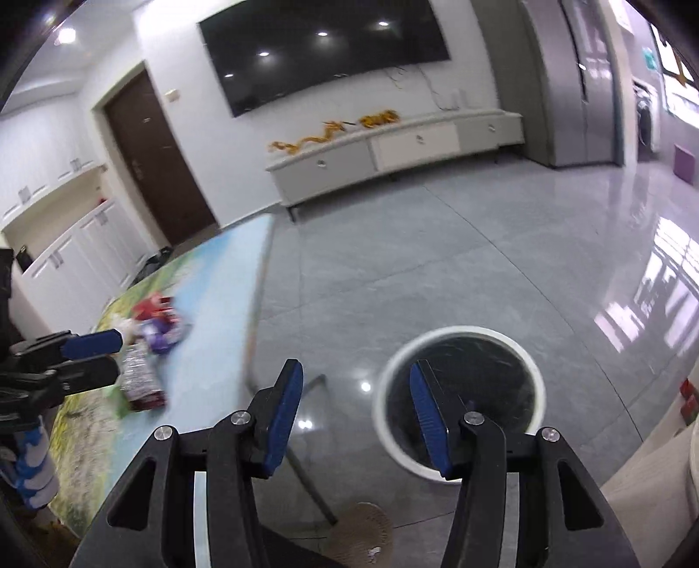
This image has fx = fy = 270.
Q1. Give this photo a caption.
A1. A blue-padded gripper in a bright living room with a tiled floor and an open bin.

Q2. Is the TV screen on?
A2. No, the screen is dark and only shows reflections of lights.

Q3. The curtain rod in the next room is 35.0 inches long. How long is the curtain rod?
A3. 35.0 inches

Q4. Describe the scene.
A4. A black gripper with blue pads is held up in a bright room with a shiny grey tiled floor. A round bin with a white rim stands on the floor beside a table holding some colorful packages. In the background are a wall-mounted TV above a low cabinet, a dark brown door and a large refrigerator.

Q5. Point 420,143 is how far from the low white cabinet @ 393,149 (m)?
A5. 0.187 m

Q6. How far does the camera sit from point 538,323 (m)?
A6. 0.649 m

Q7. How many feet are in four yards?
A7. There are 12 feet in four yards.

